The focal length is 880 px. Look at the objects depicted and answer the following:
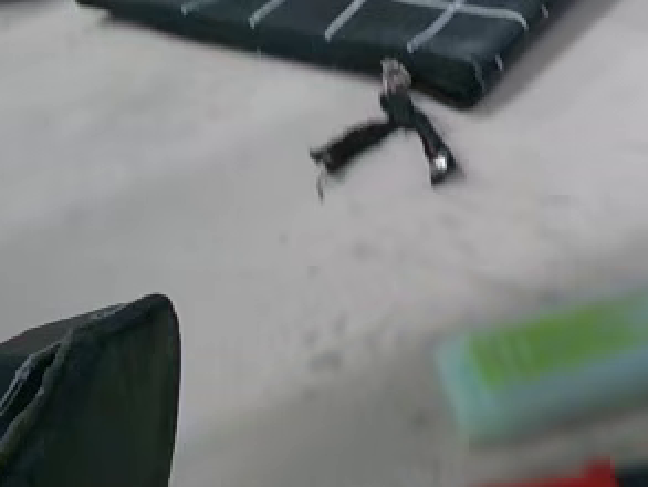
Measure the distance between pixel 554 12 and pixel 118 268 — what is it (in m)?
0.20

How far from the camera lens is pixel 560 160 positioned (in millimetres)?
262

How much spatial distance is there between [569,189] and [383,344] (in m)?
0.08

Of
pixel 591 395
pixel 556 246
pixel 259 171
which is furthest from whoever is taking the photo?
pixel 259 171

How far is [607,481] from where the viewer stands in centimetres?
15.6

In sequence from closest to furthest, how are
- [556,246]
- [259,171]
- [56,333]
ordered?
1. [56,333]
2. [556,246]
3. [259,171]

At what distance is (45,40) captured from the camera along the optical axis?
1.335 ft

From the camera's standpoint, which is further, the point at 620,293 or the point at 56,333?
the point at 620,293

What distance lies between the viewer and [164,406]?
0.10 metres

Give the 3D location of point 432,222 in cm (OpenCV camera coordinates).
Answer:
(3.2, -0.6, 25.1)

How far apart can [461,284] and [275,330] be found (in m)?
0.05

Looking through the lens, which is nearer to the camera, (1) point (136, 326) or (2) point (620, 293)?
(1) point (136, 326)

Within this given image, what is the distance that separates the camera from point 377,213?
0.26 m

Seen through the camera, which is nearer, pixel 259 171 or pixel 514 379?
pixel 514 379

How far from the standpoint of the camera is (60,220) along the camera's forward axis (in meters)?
0.29

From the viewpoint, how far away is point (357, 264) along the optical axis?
242 mm

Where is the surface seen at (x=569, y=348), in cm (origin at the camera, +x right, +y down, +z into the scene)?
(5.5, 2.3, 19.0)

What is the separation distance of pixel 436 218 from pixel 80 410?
0.614 ft

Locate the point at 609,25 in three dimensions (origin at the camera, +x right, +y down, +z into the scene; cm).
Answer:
(10.9, -8.3, 32.4)

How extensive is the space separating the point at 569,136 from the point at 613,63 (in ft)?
0.16

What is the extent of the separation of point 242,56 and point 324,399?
0.19 m

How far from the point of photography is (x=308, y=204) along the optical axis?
268 mm

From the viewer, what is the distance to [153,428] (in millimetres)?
92
